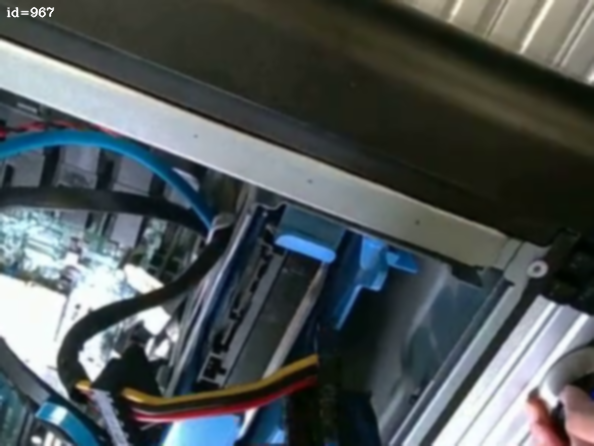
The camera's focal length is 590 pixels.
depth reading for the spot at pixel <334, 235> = 157 mm
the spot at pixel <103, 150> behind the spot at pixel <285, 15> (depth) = 84 mm
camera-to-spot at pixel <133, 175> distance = 210 mm
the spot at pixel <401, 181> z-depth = 137 mm
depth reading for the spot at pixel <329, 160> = 135 mm
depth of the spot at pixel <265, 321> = 178 mm
